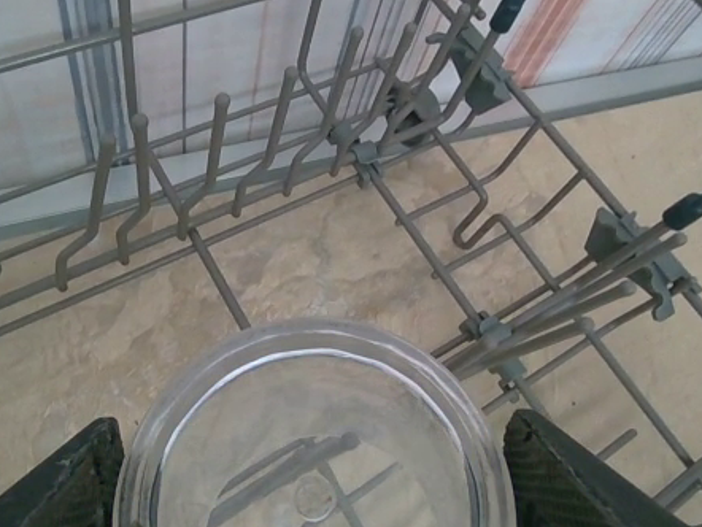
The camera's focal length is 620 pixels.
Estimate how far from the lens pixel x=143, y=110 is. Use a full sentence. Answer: In camera coordinates, pixel x=143, y=110 has a depth of 294mm.
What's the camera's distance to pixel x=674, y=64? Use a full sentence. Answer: Relative to the camera, pixel x=674, y=64 sits at a depth of 479mm.
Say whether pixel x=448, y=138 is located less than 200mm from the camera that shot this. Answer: no
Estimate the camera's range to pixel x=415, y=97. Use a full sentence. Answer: Measured from the camera, pixel x=415, y=97 is 310mm away.
